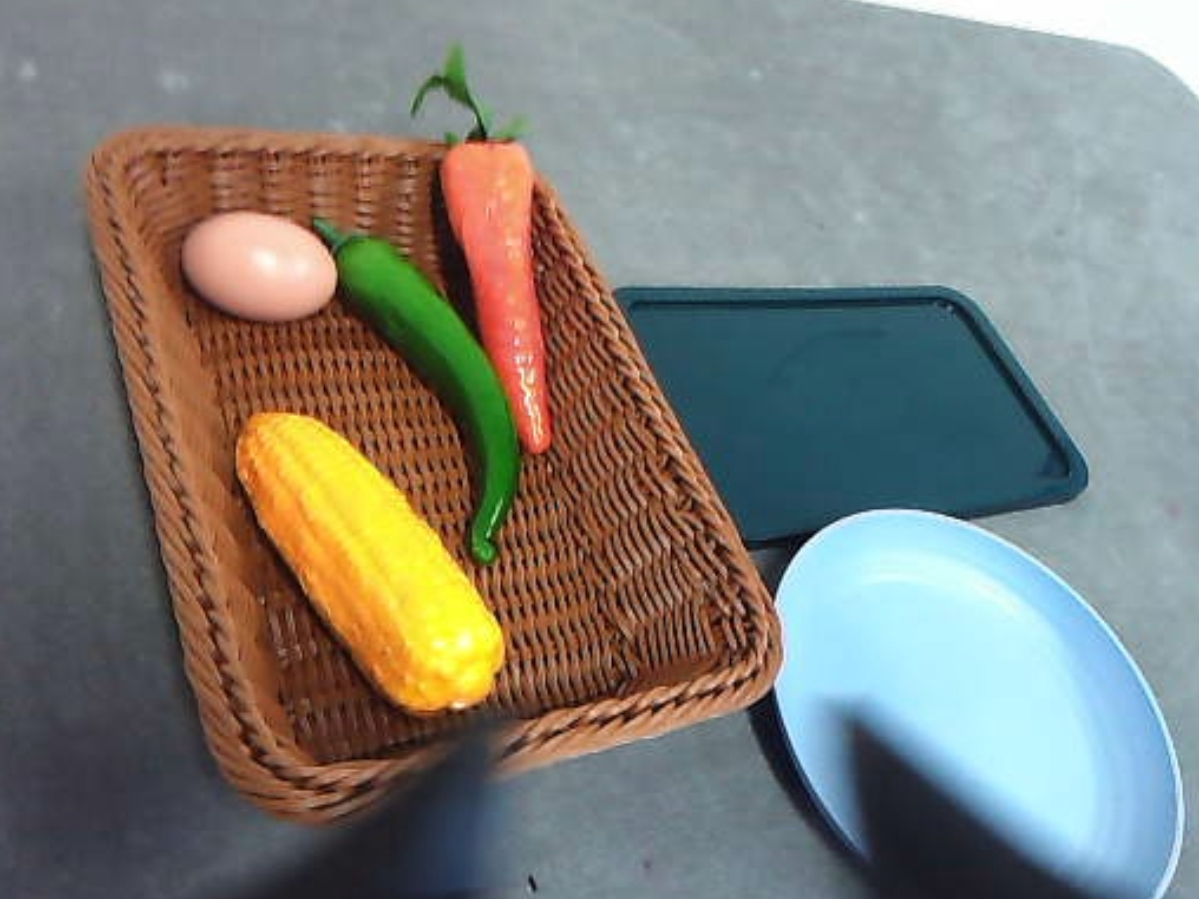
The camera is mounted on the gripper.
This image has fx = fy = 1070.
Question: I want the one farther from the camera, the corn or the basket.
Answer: basket

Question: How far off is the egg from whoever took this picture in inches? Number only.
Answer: 17

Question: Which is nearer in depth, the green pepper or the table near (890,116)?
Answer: green pepper

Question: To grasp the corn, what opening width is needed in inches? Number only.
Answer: 2

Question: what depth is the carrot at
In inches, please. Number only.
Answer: 18

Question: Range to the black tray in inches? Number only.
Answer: 23

